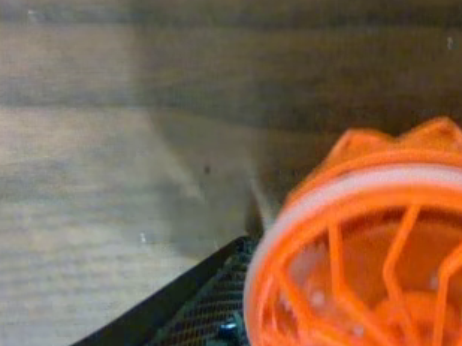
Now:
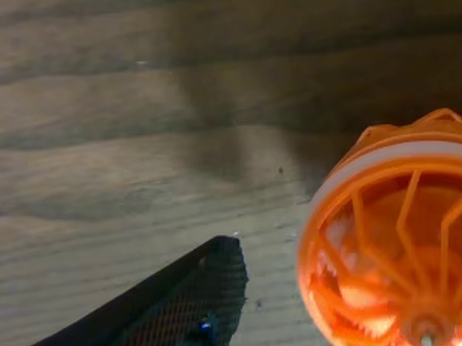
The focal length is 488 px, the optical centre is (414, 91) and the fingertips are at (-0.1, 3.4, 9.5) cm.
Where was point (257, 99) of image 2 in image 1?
[183, 77]
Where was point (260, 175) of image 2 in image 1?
[180, 172]
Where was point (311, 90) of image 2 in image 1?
[253, 73]
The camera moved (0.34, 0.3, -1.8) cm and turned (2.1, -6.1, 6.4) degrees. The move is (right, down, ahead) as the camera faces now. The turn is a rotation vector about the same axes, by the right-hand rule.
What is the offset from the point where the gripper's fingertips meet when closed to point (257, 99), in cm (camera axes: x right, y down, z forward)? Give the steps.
Same point in image 1: (183, 77)
Lens distortion: small
With the camera's turn undone = (183, 77) rotated by (-2.1, 6.1, -6.4) degrees = (244, 117)
Shift in y = 117 - 99 = 18 px
Pixels from centre = 117 - 91 = 26 px
Depth = (focal length · move down - pixels from centre · move ahead) / shift = (488 · 0.3 - 26 · (-1.8)) / 18 = (146.4 - (-46.8)) / 18 = 193.2 / 18 = 10.7 cm
Right of the camera = (x - centre x) · depth / focal length = (257 - 414) · 10.7 / 488 = -3.4 cm
Down from the camera = (y - centre y) · depth / focal length = (99 - 91) · 10.7 / 488 = 0.2 cm
From the fingertips = (right, down, depth) - fingertips = (-3.4, 0.2, 10.7) - (-0.1, 3.4, 9.5) = (-3.3, -3.2, 1.2) cm
Would closing now pinch that exact spot? no
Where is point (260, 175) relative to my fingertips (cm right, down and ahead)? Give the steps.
Same point in image 1: (180, 172)
Lens distortion: small
With the camera's turn undone = (180, 172) rotated by (-2.1, 6.1, -6.4) degrees = (250, 209)
Shift in y = 209 - 175 = 34 px
Pixels from centre = 209 - 91 = 118 px
Depth = (focal length · move down - pixels from centre · move ahead) / shift = (488 · 0.3 - 118 · (-1.8)) / 34 = (146.4 - (-212.4)) / 34 = 358.8 / 34 = 10.6 cm
Right of the camera = (x - centre x) · depth / focal length = (260 - 414) · 10.6 / 488 = -3.3 cm
Down from the camera = (y - centre y) · depth / focal length = (175 - 91) · 10.6 / 488 = 1.8 cm
From the fingertips = (right, down, depth) - fingertips = (-3.3, 1.8, 10.6) - (-0.1, 3.4, 9.5) = (-3.2, -1.6, 1.1) cm
Would closing now pinch that exact spot? no
